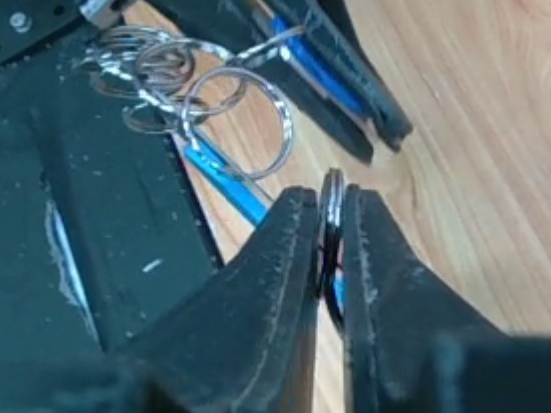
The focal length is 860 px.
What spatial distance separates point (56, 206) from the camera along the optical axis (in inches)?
16.54

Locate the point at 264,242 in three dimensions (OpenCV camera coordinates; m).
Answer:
(-0.001, 0.005, 0.121)

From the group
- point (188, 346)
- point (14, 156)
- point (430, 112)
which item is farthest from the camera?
point (14, 156)

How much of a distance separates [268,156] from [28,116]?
13.1cm

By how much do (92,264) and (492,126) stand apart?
0.629 feet

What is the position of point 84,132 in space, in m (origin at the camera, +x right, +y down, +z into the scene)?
(-0.093, -0.037, 0.427)

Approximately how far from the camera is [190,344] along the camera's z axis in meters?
0.09

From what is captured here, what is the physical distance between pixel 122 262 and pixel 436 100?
0.16 m

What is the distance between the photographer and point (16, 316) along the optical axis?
1.349 ft

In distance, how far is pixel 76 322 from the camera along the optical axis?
39.9 centimetres

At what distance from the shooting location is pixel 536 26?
1.204ft

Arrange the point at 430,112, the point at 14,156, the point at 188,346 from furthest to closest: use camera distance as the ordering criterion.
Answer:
the point at 14,156
the point at 430,112
the point at 188,346

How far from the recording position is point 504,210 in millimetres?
352

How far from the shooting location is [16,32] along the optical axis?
452 mm

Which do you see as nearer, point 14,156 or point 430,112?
point 430,112

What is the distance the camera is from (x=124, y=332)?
0.291 feet

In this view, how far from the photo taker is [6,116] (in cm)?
44.5

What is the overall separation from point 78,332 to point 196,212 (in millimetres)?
74

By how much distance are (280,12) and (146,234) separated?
221 millimetres

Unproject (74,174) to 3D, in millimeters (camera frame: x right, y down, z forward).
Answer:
(-96, -16, 423)

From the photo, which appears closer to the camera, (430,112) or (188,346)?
(188,346)

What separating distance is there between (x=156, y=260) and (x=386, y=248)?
29.5 centimetres
